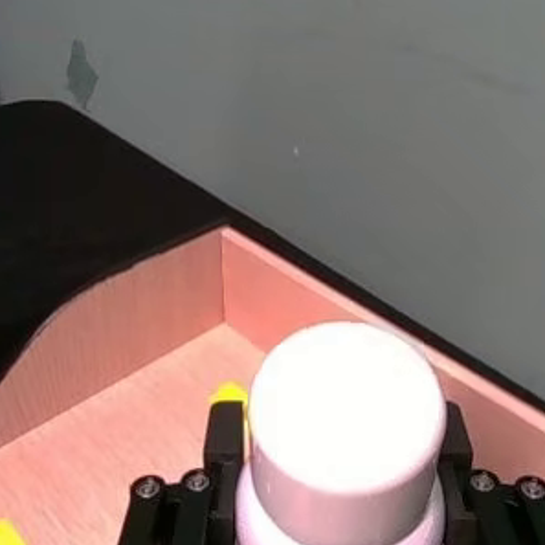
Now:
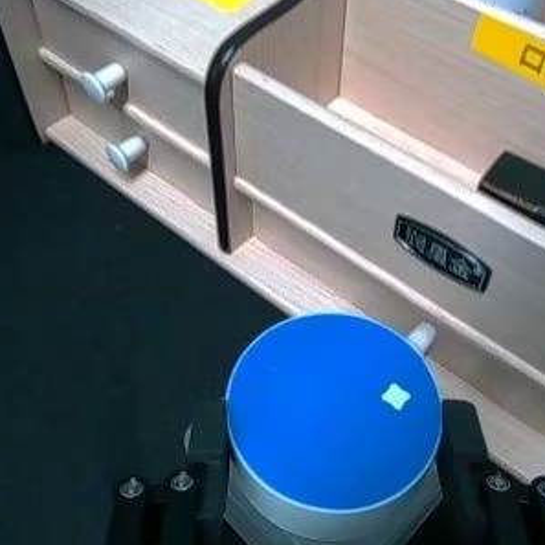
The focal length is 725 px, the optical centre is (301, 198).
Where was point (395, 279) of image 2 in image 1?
out of view
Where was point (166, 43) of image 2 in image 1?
out of view
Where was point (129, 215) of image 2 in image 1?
out of view
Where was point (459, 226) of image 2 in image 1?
out of view
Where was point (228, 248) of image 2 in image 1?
out of view
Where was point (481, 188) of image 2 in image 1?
out of view
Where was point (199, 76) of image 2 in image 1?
out of view
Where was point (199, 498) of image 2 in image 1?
on the gripper
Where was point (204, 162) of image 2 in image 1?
out of view
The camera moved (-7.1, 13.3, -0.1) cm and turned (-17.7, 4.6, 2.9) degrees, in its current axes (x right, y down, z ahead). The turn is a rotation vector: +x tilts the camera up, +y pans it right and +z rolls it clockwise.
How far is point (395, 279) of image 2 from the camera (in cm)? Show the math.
In image 1: out of view, so can't triangulate
Depth: about 21.8 cm
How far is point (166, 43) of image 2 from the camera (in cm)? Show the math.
In image 1: out of view, so can't triangulate
Depth: about 23.5 cm
